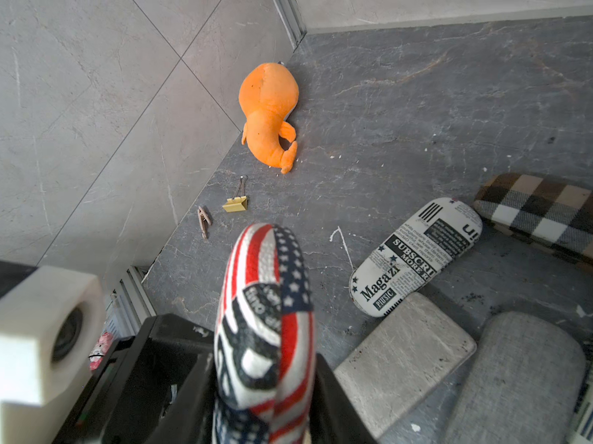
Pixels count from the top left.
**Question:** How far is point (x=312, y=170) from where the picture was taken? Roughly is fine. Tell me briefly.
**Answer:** 453 millimeters from the camera.

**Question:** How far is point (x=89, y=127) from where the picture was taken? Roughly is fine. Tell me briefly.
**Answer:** 426 millimeters from the camera.

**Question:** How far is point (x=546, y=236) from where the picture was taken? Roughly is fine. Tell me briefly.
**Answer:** 262 millimeters from the camera.

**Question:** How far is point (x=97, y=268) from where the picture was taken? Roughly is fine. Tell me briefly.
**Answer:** 531 millimeters from the camera.

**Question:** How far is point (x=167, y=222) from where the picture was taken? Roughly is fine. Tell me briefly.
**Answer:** 616 millimeters from the camera.

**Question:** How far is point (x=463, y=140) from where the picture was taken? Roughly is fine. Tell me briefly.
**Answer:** 363 millimeters from the camera.

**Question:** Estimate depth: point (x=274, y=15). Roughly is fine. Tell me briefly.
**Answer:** Roughly 617 millimeters.

